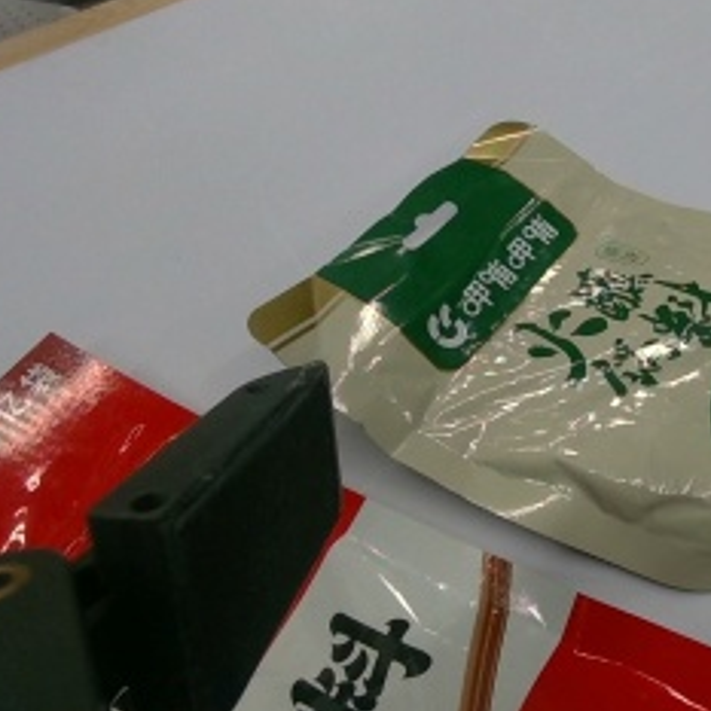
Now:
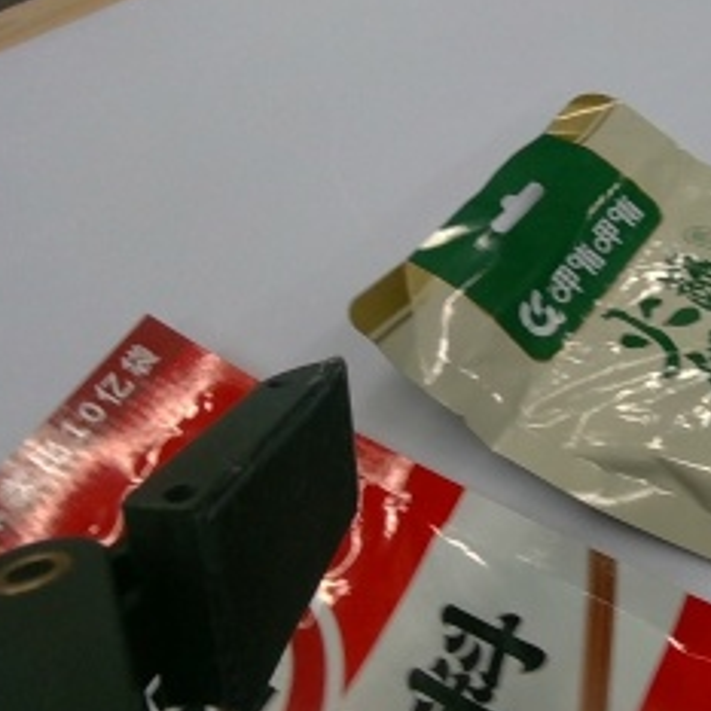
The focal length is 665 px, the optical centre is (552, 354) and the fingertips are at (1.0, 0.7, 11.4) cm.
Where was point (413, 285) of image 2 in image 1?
[319, 298]
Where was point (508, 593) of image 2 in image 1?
[399, 600]
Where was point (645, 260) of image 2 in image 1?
[557, 275]
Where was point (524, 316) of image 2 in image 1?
[432, 328]
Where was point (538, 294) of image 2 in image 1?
[448, 307]
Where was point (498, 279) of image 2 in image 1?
[408, 293]
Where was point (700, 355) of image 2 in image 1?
[605, 362]
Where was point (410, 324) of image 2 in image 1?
[313, 336]
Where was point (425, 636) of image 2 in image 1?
[313, 646]
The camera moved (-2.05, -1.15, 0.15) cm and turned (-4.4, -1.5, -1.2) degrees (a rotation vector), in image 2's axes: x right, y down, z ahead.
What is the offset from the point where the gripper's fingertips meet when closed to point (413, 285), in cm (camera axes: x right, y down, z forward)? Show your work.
In image 1: (319, 298)
Lens distortion: small
Corrected for the turn = (319, 298) rotated by (4.4, 1.5, 1.2) degrees = (338, 242)
Parallax in x = 338 - 413 = -75 px
Pixels from centre = 338 - 552 = -214 px
Depth = (focal length * move right - pixels from centre * move ahead) / parallax = (665 * (-2.05) - (-214) * 0.15) / (-75) = (-1363.25 - (-32.1)) / (-75) = -1331.15 / (-75) = 17.7 cm
Right of the camera = (x - centre x) * depth / focal length = (413 - 552) * 17.7 / 665 = -3.7 cm
Down from the camera = (y - centre y) * depth / focal length = (285 - 354) * 17.7 / 665 = -1.8 cm
From the fingertips = (right, down, depth) - fingertips = (-3.7, -1.8, 17.7) - (1.0, 0.7, 11.4) = (-4.7, -2.5, 6.3) cm
Between the fingers? no
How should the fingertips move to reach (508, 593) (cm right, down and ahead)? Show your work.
In image 1: (399, 600)
Lens distortion: small
Corrected for the turn = (399, 600) rotated by (4.4, 1.5, 1.2) degrees = (416, 539)
Parallax in x = 416 - 508 = -92 px
Pixels from centre = 416 - 552 = -136 px
Depth = (focal length * move right - pixels from centre * move ahead) / parallax = (665 * (-2.05) - (-136) * 0.15) / (-92) = (-1363.25 - (-20.4)) / (-92) = -1342.85 / (-92) = 14.6 cm
Right of the camera = (x - centre x) * depth / focal length = (508 - 552) * 14.6 / 665 = -1.0 cm
Down from the camera = (y - centre y) * depth / focal length = (593 - 354) * 14.6 / 665 = 5.2 cm
From the fingertips = (right, down, depth) - fingertips = (-1.0, 5.2, 14.6) - (1.0, 0.7, 11.4) = (-2.0, 4.5, 3.2) cm
Between the fingers? no
